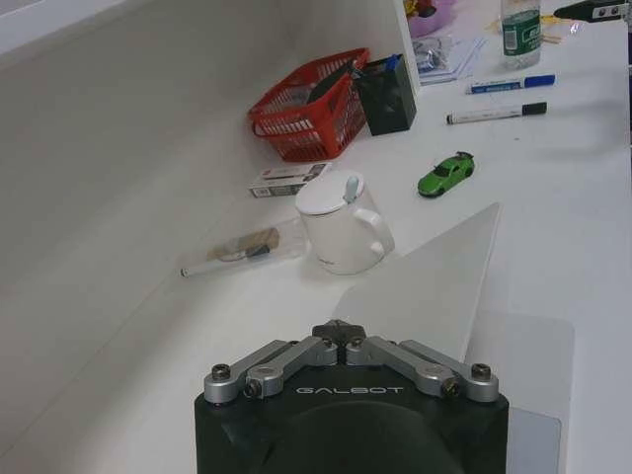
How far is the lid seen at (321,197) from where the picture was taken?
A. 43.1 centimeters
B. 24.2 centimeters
A
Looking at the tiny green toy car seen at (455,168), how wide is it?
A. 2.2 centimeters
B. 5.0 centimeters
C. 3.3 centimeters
C
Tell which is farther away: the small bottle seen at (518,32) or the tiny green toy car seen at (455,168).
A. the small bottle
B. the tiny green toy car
A
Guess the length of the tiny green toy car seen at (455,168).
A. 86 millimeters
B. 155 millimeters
A
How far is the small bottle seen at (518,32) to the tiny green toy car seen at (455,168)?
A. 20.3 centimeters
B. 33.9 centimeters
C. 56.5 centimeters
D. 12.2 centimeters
B
